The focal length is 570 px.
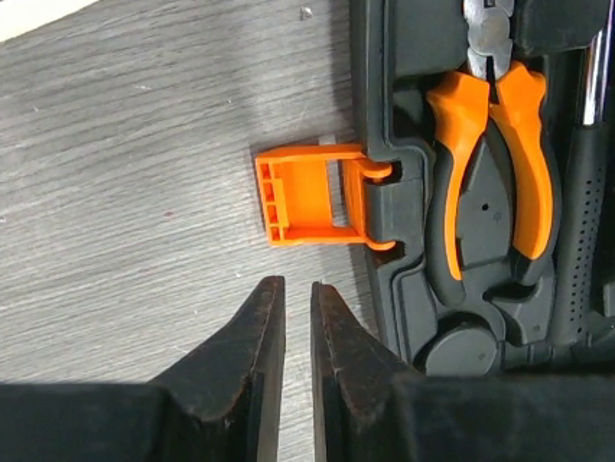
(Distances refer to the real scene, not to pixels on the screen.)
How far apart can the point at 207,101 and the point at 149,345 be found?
105mm

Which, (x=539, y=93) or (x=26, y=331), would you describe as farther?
(x=26, y=331)

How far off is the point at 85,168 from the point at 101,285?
4.8 centimetres

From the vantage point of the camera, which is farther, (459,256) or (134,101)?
(459,256)

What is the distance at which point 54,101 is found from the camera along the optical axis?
0.184 meters

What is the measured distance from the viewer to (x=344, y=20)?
0.194 metres

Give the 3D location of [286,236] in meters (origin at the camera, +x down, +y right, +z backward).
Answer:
(0.002, -0.008, -0.218)

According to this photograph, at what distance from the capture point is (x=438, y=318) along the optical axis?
25.0cm

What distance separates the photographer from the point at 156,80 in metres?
0.188

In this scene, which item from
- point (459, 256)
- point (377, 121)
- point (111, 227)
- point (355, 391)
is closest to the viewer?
point (355, 391)

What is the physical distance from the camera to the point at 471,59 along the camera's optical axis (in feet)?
0.622

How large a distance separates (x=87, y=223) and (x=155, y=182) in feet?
0.095

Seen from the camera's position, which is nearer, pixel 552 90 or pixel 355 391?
pixel 355 391

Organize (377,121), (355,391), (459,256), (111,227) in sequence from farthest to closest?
(459,256) > (111,227) > (377,121) > (355,391)

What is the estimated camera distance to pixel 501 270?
24.4 centimetres

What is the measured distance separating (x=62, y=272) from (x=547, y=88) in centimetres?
19.7

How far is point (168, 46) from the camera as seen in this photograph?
0.185 m

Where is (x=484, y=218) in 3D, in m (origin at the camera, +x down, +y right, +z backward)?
(-0.005, 0.070, -0.222)

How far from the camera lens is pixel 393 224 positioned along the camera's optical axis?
0.197 metres

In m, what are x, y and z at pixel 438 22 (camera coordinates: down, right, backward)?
(-0.066, 0.041, -0.177)

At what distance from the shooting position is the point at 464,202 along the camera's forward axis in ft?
0.710

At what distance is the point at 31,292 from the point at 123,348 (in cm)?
4.3

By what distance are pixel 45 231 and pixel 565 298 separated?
0.703 ft
